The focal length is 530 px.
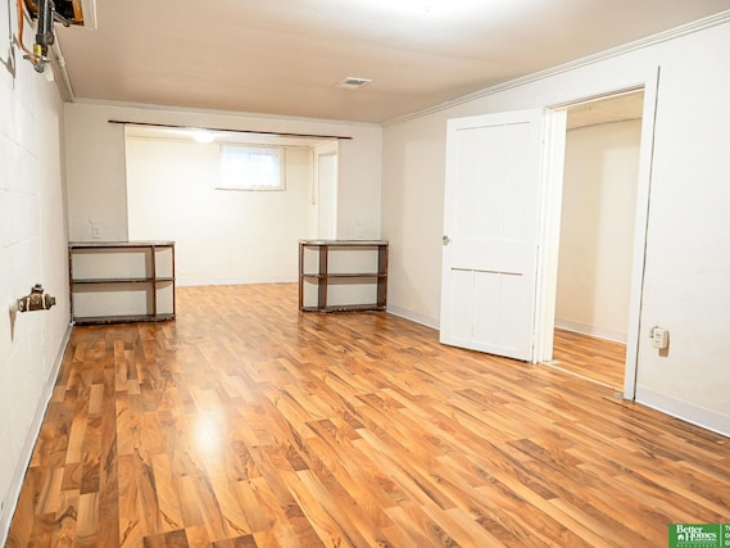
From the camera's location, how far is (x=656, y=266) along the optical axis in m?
3.43

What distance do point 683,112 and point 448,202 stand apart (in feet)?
6.58

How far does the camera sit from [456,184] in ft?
15.7

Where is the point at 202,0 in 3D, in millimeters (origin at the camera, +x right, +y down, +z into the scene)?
(-897, -1504, 2917)

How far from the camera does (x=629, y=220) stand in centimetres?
527

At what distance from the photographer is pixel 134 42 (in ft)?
12.0

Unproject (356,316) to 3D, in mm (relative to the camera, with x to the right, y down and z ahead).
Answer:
(-109, 502, 6343)

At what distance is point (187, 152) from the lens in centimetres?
843

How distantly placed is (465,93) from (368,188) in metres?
2.10

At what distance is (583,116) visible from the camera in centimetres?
515

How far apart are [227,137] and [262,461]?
6589 millimetres

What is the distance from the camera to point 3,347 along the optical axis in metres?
2.00

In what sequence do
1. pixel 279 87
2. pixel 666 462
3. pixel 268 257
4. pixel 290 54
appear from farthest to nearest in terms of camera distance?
pixel 268 257
pixel 279 87
pixel 290 54
pixel 666 462

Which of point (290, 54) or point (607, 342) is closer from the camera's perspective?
point (290, 54)

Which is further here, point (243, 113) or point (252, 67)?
point (243, 113)

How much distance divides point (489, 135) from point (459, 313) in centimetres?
157

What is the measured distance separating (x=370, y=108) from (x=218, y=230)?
158 inches

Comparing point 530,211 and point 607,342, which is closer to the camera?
point 530,211

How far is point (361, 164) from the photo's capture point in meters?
6.74

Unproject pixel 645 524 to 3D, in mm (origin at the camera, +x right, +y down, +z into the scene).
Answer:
(1085, 967, 2098)

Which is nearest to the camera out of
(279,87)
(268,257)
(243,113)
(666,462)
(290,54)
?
(666,462)

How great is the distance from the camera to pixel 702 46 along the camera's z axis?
315cm

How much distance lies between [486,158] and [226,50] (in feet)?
7.38
